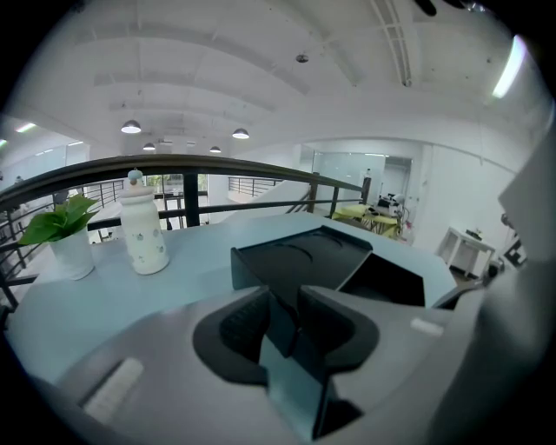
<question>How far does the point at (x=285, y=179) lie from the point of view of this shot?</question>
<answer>86.5 centimeters</answer>
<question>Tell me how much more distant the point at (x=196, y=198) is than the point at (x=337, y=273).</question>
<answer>35.0 centimeters</answer>
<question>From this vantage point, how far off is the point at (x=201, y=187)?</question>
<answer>700.4 centimeters</answer>
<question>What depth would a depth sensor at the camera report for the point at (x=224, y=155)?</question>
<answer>607.5 centimeters</answer>
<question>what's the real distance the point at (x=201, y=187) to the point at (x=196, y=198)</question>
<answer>808.7 centimeters</answer>
